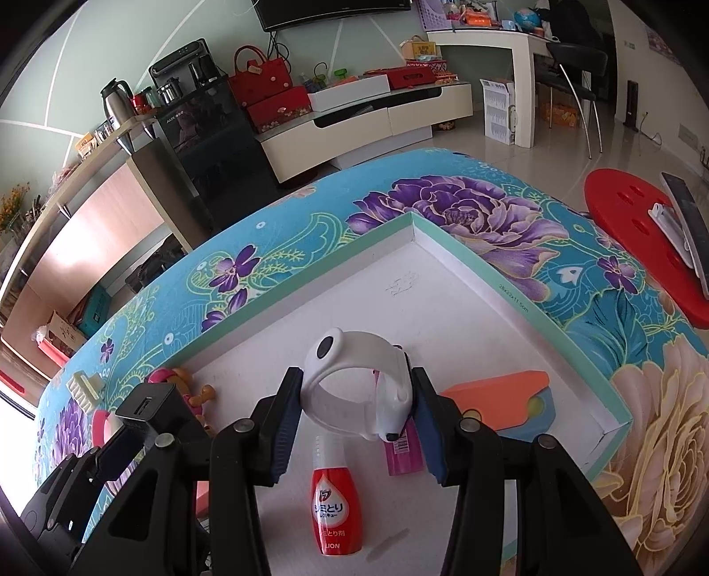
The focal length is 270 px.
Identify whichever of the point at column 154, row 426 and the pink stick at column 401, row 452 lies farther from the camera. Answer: For the point at column 154, row 426 versus the pink stick at column 401, row 452, the deeper object is the pink stick at column 401, row 452.
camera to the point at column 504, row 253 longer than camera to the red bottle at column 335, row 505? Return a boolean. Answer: True
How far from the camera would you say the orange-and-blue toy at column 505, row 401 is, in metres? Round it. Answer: The distance between the lens and the orange-and-blue toy at column 505, row 401 is 0.12 metres.
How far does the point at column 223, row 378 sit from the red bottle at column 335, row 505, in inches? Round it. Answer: Measured point to point, the red bottle at column 335, row 505 and the point at column 223, row 378 are 6 inches apart.
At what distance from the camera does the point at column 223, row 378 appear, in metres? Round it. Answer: The camera is separated from the point at column 223, row 378 by 0.20 metres.
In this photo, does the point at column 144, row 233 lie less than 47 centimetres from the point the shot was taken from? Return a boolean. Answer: False
